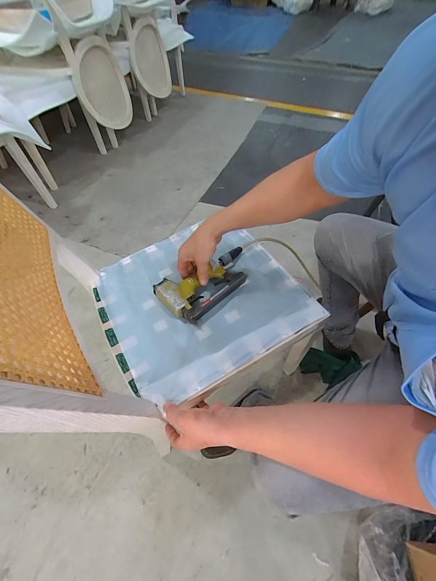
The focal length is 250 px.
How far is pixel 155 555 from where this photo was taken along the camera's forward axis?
0.668 meters

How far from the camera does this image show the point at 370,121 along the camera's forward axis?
0.881 ft

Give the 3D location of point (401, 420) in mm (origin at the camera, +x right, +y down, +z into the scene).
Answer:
(212, 150, 291)

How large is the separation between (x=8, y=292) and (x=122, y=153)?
1.810m

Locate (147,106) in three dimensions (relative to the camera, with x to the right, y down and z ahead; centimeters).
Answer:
(-54.7, -143.0, 196.2)

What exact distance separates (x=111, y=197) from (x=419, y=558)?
188.2 centimetres

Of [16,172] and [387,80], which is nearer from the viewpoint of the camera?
[387,80]

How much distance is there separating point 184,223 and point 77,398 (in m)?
1.225

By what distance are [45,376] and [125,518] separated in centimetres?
73.1

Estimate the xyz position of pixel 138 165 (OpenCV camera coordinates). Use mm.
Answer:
(-549, -869, 1750)

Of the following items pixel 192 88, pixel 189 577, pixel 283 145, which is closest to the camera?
pixel 189 577

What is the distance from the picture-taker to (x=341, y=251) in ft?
2.192

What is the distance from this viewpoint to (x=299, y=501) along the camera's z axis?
0.364 metres

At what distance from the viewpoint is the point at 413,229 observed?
10.37 inches

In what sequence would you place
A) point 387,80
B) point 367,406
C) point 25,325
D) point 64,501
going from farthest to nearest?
point 64,501
point 367,406
point 25,325
point 387,80

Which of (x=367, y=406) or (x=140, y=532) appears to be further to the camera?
(x=140, y=532)

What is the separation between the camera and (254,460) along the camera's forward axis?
1.365ft

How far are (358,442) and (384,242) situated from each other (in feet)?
1.465

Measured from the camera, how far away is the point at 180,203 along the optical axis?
1.488 m

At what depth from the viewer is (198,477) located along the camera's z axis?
769 mm

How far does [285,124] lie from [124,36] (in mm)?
1186

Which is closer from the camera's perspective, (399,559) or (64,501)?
(399,559)

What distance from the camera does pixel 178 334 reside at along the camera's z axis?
1.881 ft
